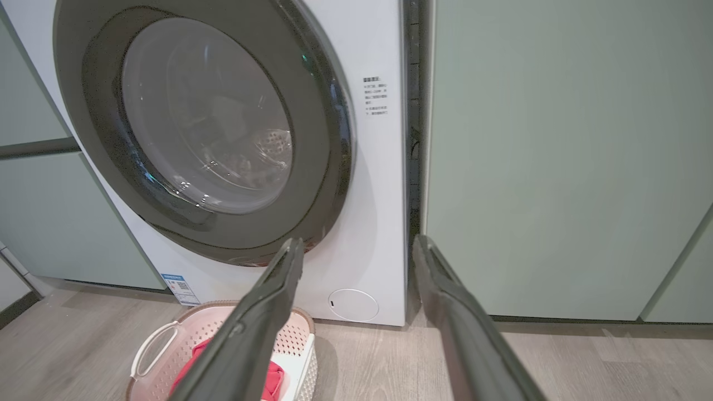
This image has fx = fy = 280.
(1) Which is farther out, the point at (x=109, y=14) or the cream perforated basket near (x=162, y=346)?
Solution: cream perforated basket near (x=162, y=346)
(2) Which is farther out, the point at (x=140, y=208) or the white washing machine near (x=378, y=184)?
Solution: point at (x=140, y=208)
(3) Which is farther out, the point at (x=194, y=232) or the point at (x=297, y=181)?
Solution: point at (x=194, y=232)
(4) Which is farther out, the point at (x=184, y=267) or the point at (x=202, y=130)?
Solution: point at (x=184, y=267)
